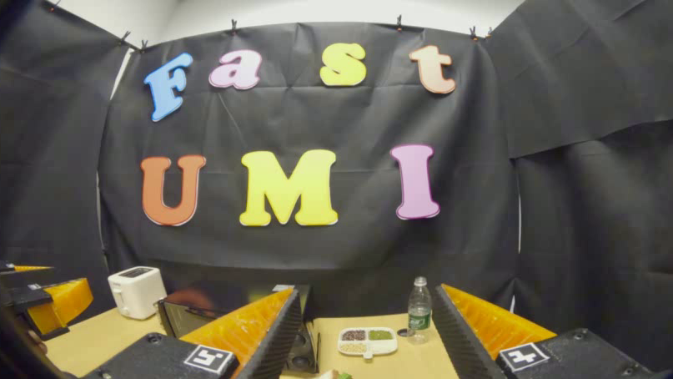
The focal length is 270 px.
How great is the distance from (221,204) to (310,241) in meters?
0.377

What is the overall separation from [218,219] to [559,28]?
1.550 metres

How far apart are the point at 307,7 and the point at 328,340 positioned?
1661 mm

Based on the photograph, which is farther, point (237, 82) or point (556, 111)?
point (237, 82)

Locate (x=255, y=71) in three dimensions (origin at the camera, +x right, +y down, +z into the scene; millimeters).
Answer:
(-362, -572, 1021)

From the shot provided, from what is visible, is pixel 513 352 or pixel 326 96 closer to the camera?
pixel 513 352

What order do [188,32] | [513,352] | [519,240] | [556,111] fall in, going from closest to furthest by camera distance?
[513,352] < [556,111] < [519,240] < [188,32]

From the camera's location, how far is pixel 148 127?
0.984m

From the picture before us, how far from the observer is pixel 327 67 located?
1060mm

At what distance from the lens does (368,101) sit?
3.434 ft

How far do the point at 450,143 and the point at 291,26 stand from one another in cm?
97.0

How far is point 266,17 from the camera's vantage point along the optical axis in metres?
1.099

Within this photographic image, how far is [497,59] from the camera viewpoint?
38.60 inches

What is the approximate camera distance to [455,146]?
3.252ft

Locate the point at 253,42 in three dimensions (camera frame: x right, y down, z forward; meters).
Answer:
(-0.412, -0.774, 1.041)

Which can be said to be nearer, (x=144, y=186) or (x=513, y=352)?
(x=513, y=352)

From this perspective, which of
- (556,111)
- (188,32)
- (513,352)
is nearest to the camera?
(513,352)

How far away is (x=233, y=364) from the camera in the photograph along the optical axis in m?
0.068

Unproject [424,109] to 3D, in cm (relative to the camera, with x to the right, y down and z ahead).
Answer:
(35.8, -37.7, 102.5)

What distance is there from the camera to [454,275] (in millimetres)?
923

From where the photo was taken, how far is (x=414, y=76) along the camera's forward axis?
1047 mm

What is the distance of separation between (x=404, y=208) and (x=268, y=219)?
0.499 m

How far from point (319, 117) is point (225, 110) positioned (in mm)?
402
